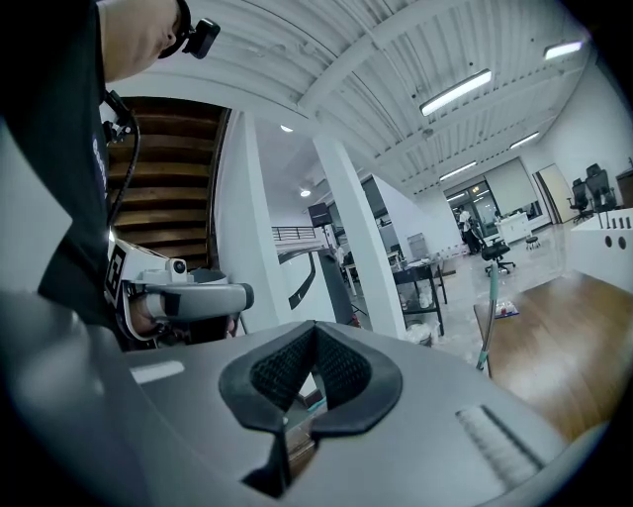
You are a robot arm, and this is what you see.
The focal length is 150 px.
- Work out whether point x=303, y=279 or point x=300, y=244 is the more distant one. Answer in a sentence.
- Depth comparison of point x=303, y=279 and point x=300, y=244: the farther is point x=300, y=244.
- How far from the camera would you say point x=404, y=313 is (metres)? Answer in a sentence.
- The range from the camera to point x=404, y=313 is 1.57 m.
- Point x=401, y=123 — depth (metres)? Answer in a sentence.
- The image puts point x=401, y=123 at a depth of 1.77 m.
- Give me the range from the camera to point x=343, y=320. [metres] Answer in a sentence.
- Point x=343, y=320 has a depth from the camera of 1.31 m.
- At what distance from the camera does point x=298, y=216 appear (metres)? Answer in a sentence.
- From the lens, point x=298, y=216 is about 8.41 m away.
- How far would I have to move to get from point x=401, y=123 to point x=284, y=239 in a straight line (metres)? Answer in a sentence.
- Point x=284, y=239 lies at a distance from point x=401, y=123 of about 6.70 m.
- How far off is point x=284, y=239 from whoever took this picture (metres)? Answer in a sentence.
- The depth of point x=284, y=239 is 7.54 m.
